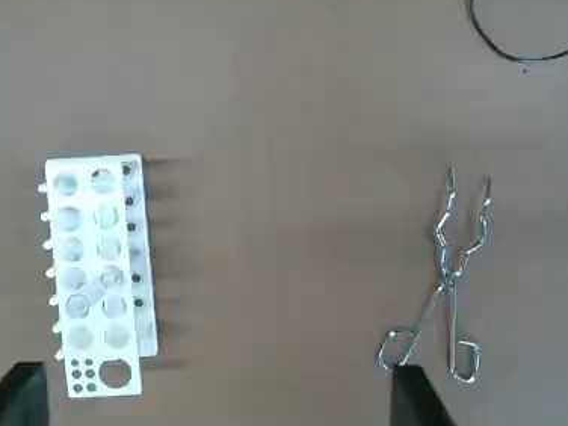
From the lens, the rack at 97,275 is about 53.8 centimetres away.
